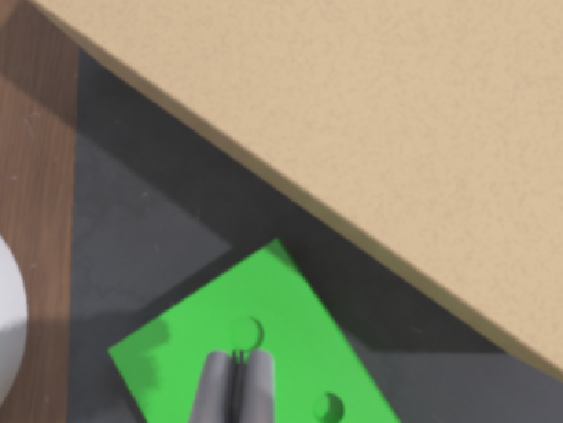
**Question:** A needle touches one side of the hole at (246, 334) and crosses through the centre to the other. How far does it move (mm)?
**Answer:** 16

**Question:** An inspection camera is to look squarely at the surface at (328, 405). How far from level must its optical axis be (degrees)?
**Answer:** 90

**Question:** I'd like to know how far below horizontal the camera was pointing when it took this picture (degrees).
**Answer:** 84

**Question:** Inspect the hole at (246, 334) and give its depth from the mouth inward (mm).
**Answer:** 4

